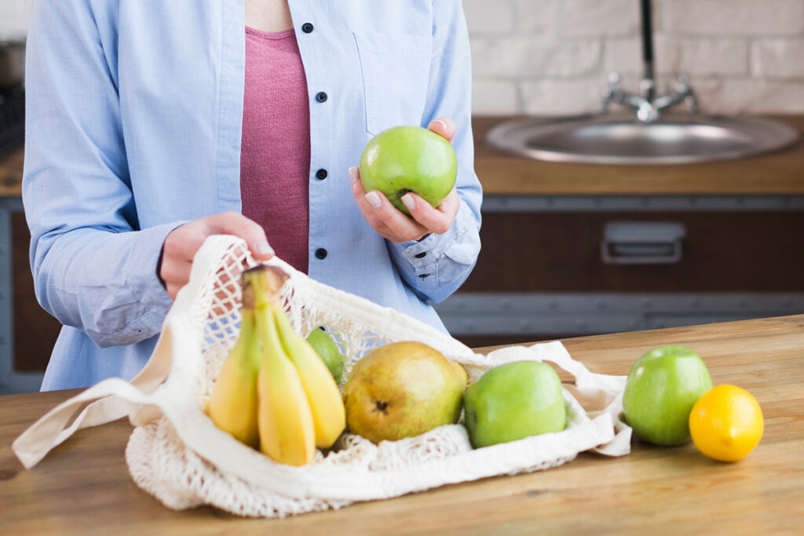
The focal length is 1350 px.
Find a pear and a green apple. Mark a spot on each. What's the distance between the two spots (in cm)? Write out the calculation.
Pear: at (403, 392), depth ≈ 108.5 cm
Green apple: at (514, 403), depth ≈ 109.4 cm
Gap across the image ≈ 9.1 cm
Depth gap = 109.4 - 108.5 = 0.9 cm
Straight-line distance = √(gap across the image² + depth gap²) = √(9.1² + 0.9²) = 9.1 cm
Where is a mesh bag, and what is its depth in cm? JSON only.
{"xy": [355, 462], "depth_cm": 104.9}
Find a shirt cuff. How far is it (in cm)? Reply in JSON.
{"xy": [148, 272], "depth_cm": 124.6}
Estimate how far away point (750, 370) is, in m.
1.339
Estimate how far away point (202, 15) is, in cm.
149.5
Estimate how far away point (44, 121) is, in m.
1.436
